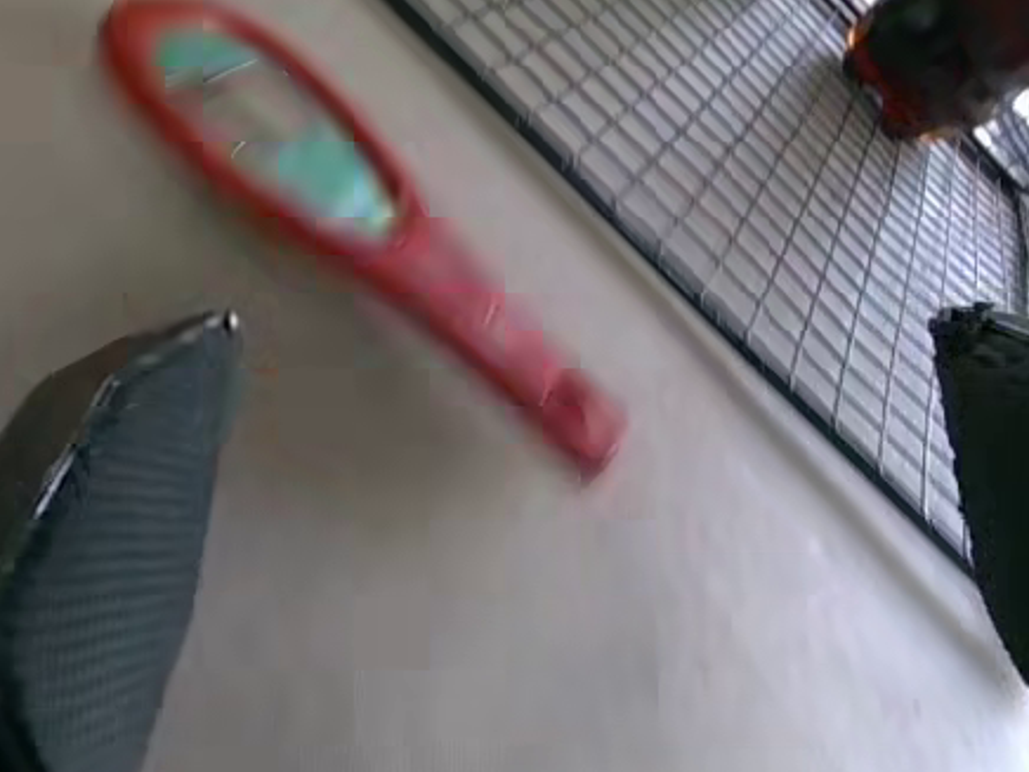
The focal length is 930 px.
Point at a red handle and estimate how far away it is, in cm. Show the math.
Pixel: (428, 272)
Endpoints: (397, 242), (609, 454)
Size in the image = √((609 - 397)² + (454 - 242)²) = 300 px
True size ≈ 4.8 cm
Depth = focal length × true size / size in the image = 930 × 4.8 / 300 = 14.9 cm
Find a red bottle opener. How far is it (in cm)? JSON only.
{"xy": [225, 90], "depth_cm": 14.4}
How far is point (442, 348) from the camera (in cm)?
14.0
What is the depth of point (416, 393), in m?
0.132
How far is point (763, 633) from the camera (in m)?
0.148
